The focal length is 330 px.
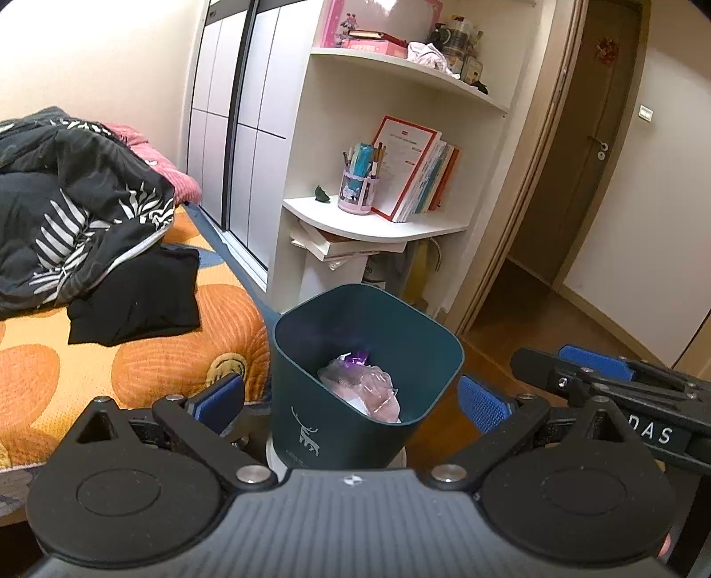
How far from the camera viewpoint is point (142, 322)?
0.400 m

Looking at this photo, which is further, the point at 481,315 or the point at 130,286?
the point at 481,315

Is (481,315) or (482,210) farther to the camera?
(481,315)

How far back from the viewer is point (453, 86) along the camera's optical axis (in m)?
0.679

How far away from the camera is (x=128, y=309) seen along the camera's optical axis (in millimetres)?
396

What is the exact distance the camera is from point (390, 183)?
0.873m

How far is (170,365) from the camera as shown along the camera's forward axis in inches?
15.63

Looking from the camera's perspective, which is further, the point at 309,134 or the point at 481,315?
the point at 481,315

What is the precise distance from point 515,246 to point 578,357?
2046 mm

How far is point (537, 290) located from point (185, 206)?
1.857 metres

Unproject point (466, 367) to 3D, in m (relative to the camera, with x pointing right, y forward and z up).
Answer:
(0.402, 1.104, -0.248)

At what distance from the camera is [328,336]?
556mm

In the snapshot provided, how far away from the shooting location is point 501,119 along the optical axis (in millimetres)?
830

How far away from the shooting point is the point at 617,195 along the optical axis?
4.638 feet

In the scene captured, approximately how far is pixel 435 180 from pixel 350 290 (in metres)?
0.609

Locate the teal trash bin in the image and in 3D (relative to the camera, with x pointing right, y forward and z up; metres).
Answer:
(356, 383), at (0.007, 0.522, -0.137)

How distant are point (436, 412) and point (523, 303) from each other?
1004 mm

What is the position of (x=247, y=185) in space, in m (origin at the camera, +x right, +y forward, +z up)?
(-0.375, 1.111, 0.400)
